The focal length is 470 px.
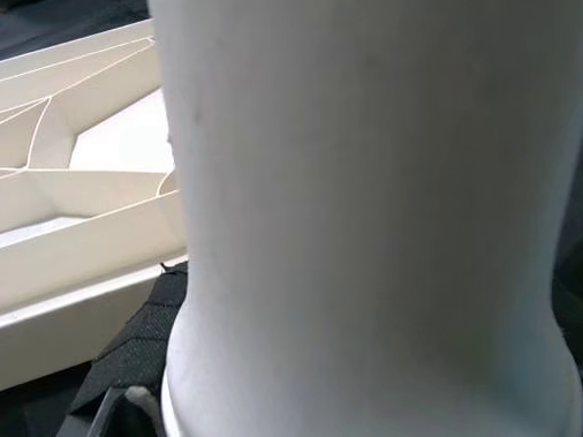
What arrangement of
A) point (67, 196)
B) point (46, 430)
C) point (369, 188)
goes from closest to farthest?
point (369, 188), point (46, 430), point (67, 196)

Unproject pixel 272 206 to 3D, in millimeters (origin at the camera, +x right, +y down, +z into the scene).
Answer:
(-2, -1, 51)

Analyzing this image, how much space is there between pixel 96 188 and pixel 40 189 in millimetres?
35

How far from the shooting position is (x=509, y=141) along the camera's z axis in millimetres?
47

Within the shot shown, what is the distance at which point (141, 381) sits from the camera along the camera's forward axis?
0.066 m

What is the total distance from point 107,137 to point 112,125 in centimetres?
1.8

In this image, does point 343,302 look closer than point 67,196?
Yes

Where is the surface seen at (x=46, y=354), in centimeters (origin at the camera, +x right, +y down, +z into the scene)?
(-8.6, 4.8, 16.5)

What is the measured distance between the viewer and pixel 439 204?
1.92 inches

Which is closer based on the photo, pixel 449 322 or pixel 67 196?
pixel 449 322

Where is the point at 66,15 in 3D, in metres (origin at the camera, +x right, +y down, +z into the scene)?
(-0.256, -0.231, 0.533)

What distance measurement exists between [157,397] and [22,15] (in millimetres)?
645

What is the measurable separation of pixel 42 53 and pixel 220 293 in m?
0.390

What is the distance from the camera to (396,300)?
0.054m

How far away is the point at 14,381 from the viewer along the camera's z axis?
0.165 meters

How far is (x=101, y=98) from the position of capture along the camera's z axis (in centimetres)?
32.6

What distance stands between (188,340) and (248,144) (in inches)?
1.25

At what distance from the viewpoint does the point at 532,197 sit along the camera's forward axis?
53mm

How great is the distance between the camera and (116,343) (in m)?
0.073

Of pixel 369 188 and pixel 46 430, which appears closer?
pixel 369 188

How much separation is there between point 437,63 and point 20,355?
0.173 m

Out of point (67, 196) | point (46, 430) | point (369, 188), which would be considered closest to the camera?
point (369, 188)

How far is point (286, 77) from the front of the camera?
4.4 centimetres
